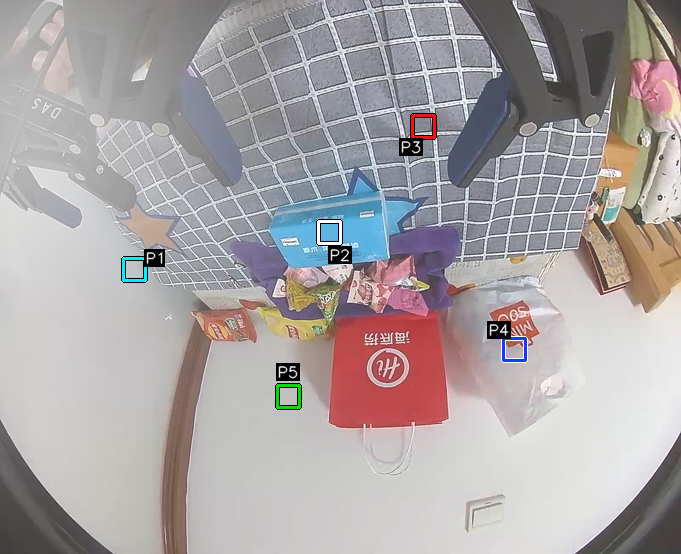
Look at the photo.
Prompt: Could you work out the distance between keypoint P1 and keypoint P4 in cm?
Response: 89.7 cm

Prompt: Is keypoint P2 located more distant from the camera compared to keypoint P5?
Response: no

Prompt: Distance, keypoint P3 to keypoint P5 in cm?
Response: 65.3 cm

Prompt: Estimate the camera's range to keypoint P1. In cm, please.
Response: 52.9 cm

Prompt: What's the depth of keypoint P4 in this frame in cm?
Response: 39.2 cm

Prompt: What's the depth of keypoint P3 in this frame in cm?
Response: 26.7 cm

